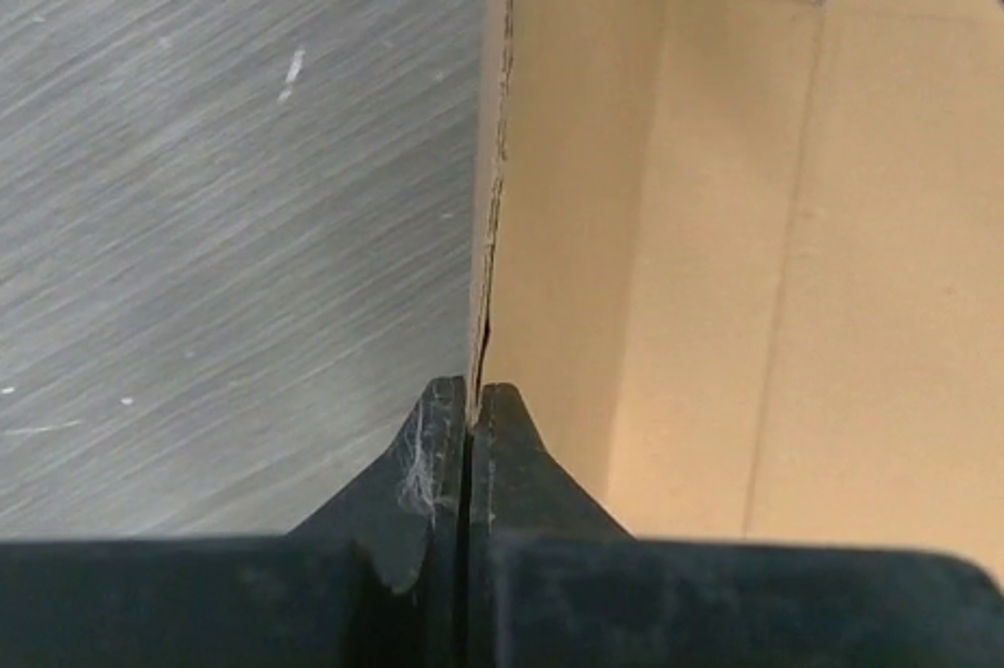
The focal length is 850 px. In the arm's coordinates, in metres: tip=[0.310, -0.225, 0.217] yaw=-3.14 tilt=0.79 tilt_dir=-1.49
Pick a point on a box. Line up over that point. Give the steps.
Box: at (818, 284)
Going straight down, the gripper lands at: (497, 287)
Gap right in the image ≈ 0.130 m
Gap up in the image ≈ 0.004 m
Image right, in the arm's axes = (cos(yaw), sin(yaw)) = (cos(-3.14), sin(-3.14)) = (-1.000, -0.002)
Image up, in the arm's axes = (-sin(yaw), cos(yaw)) = (0.002, -1.000)
Move = gap right × image right + gap up × image up = 0.130 × (-1.000, -0.002) + 0.004 × (0.002, -1.000) = (-0.130, -0.004) m
New position = tip + move = (0.310, -0.225) + (-0.130, -0.004) = (0.180, -0.229) m
Length of the move = √((-0.130)² + (-0.004)²) = 0.130 m
Lined up before moving (within 0.02 m)? 0.130 ≥ 0.02, so no
